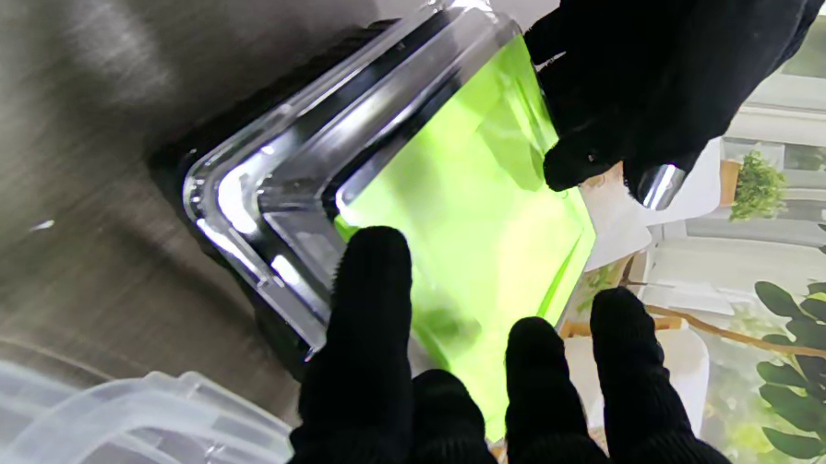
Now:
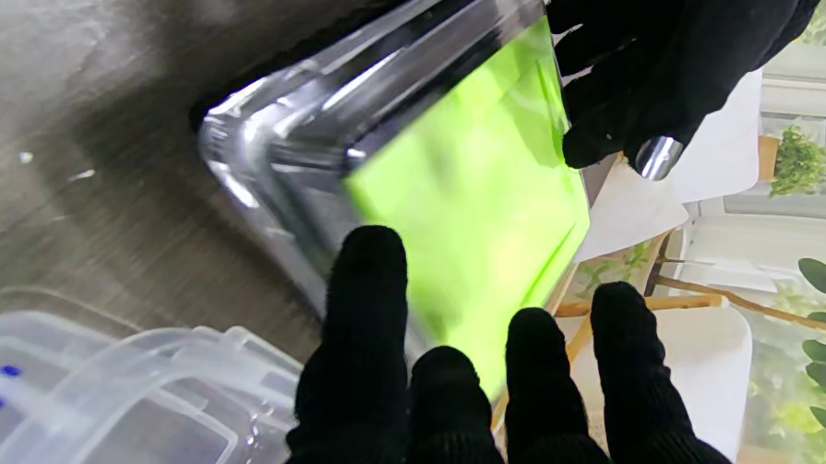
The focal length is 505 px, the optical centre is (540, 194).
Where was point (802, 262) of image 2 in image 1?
[758, 285]
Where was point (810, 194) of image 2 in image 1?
[768, 218]
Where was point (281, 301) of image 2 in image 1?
[236, 336]
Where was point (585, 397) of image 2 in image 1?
hidden
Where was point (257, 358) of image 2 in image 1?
[209, 403]
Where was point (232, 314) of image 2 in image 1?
[187, 351]
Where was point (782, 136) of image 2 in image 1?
[742, 160]
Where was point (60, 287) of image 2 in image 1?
[17, 334]
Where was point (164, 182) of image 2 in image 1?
[123, 228]
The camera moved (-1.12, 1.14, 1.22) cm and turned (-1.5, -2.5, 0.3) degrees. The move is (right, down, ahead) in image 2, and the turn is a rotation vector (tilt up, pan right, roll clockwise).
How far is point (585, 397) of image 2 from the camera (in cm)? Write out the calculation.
In image 1: hidden, so can't triangulate
Depth ~ 44.2 cm
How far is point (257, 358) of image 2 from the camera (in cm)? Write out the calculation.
In image 1: (209, 403)
Lens distortion: small
With the camera's turn undone = (209, 403) rotated by (1.5, 2.5, -0.3) degrees = (244, 384)
Parallax in y = 384 - 358 = 26 px
Pixels from centre = 384 - 194 = 190 px
Depth = (focal length * move down - pixels from centre * move ahead) / parallax = (505 * 1.14 - 190 * 1.22) / 26 = (575.7 - 231.8) / 26 = 343.9 / 26 = 13.2 cm
